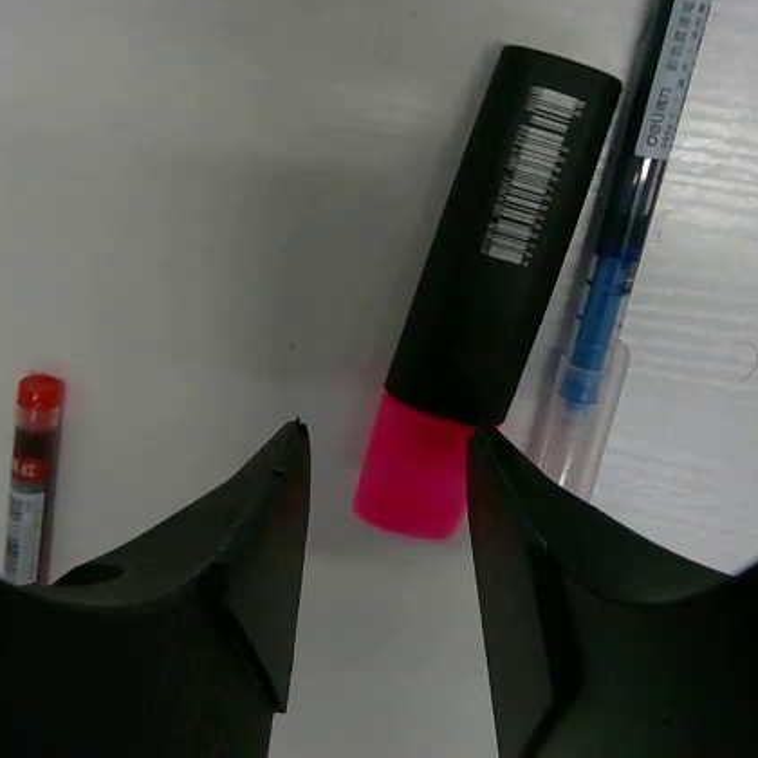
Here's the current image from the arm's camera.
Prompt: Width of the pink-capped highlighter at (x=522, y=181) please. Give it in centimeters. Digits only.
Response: 2.6

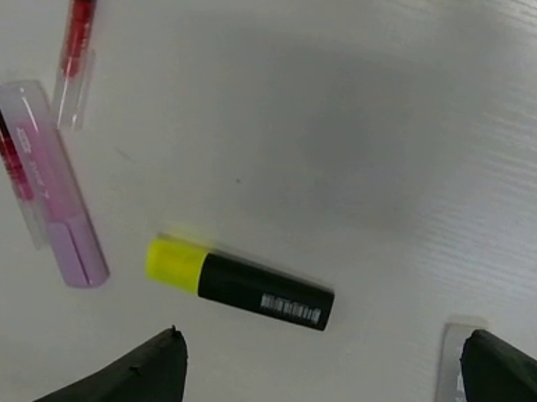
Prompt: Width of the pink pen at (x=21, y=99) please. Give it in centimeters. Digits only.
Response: 2.2

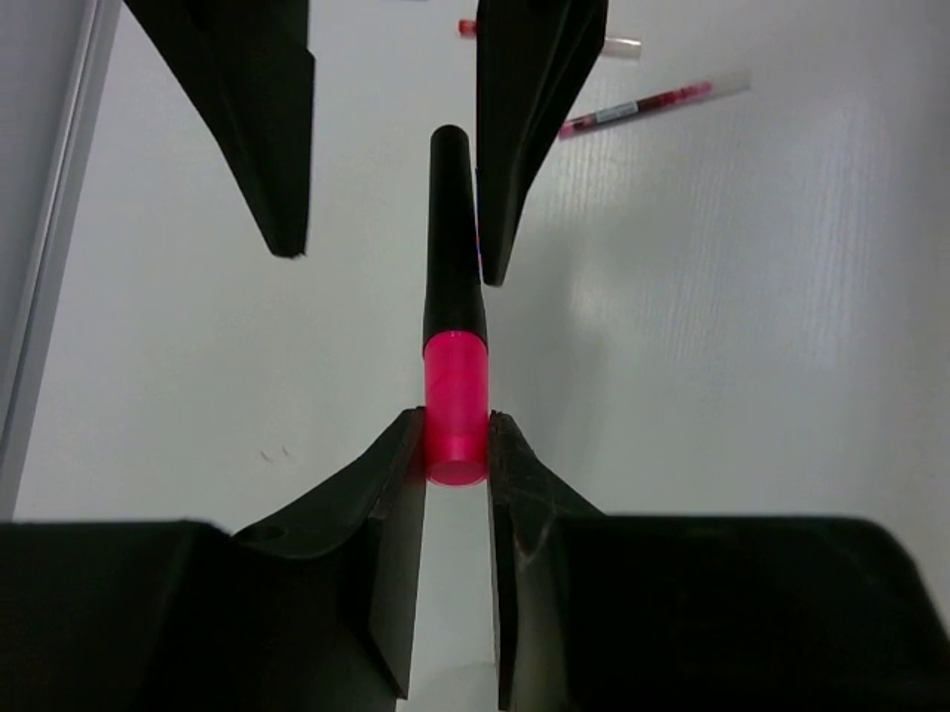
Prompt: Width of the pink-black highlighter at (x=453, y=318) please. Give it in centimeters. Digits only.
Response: 1.5

